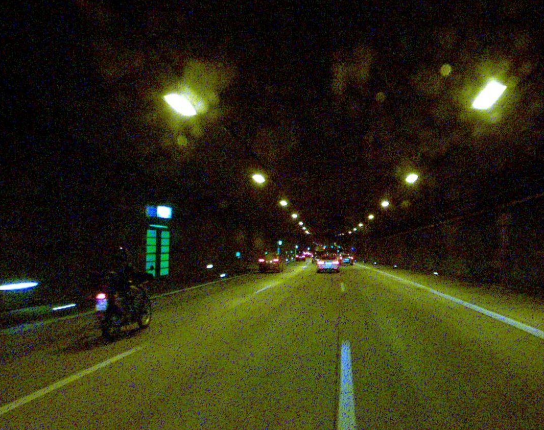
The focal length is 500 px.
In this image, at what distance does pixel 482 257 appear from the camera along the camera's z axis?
24686 millimetres

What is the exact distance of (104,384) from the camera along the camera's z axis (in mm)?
6310

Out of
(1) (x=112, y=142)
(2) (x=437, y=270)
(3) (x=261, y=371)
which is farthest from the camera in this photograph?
(2) (x=437, y=270)

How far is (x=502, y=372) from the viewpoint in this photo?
5589 mm

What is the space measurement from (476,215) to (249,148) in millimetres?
14922

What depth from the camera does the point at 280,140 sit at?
16.0m

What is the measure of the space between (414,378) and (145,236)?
61.4 ft

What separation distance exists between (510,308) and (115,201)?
14.6 meters

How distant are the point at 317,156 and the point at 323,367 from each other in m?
12.5

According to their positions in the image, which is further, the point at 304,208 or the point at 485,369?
the point at 304,208

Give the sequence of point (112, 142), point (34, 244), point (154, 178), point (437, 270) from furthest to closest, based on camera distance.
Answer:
point (437, 270), point (154, 178), point (112, 142), point (34, 244)

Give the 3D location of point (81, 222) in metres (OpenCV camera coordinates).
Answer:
(-6.09, 0.27, 17.52)

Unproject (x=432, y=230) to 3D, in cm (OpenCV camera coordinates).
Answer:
(1282, 111, 3784)

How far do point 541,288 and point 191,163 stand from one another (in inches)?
563

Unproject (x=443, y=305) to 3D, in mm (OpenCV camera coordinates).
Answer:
(4878, 2506, 13376)

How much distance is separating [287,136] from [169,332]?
7471 mm

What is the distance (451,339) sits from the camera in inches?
312

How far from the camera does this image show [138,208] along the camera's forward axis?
22.2 meters

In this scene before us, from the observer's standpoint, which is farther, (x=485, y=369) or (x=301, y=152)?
(x=301, y=152)

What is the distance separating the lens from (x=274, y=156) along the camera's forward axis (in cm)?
1873

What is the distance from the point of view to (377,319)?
10768 mm

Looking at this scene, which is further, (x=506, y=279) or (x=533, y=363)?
(x=506, y=279)

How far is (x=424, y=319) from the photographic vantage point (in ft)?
34.4
